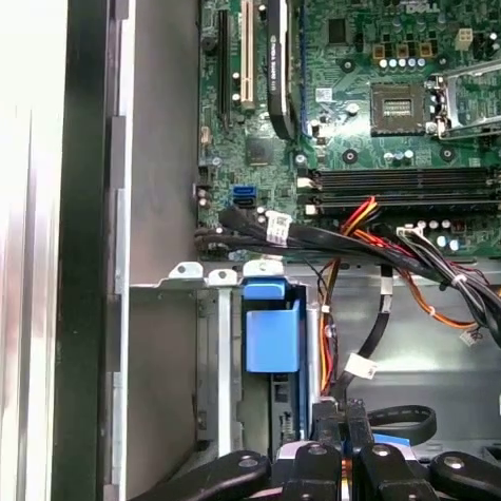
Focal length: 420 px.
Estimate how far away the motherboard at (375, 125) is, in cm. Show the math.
Physical span ≈ 23.1 cm
Opposite edges: (200, 120), (499, 129)
Apparent span = √((499 - 200)² + (129 - 120)²) = 299 px
Depth = focal length · physical span / apparent span = 420 · 23.1 / 299 = 32.4 cm
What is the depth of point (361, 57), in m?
0.330
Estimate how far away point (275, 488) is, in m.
0.103
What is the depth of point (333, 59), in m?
0.331
